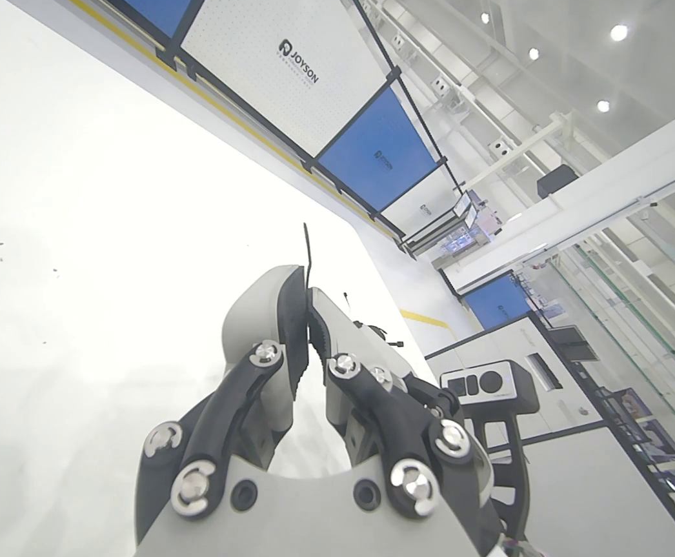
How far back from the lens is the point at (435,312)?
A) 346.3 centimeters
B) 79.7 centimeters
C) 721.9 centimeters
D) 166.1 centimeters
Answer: A
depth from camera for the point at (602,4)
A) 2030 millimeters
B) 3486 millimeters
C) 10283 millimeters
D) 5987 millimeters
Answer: B
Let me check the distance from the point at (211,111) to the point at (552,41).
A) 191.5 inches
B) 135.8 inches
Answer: A
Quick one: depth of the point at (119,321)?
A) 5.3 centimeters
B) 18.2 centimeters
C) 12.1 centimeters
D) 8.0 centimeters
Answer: B
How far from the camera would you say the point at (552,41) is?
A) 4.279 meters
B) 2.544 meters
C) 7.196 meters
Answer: A
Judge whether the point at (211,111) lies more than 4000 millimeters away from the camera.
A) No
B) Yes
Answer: A
